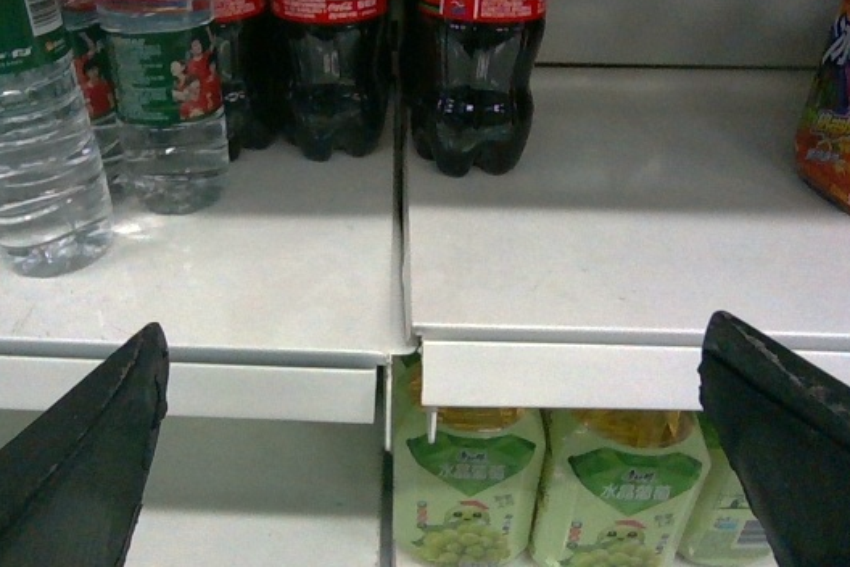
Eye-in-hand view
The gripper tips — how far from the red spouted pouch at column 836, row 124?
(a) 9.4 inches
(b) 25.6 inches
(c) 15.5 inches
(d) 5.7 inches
c

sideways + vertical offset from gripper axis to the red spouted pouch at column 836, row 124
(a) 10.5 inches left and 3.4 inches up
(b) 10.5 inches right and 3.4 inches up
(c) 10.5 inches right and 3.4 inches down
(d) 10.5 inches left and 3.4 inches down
c

